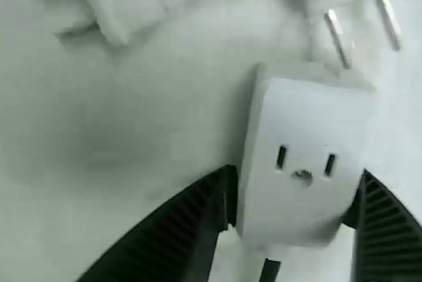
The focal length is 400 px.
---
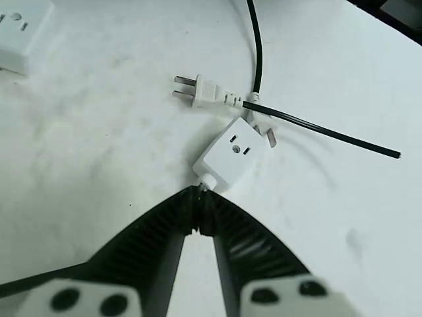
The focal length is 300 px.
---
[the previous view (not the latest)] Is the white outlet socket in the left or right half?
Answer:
Right.
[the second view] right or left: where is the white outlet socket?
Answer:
Left.
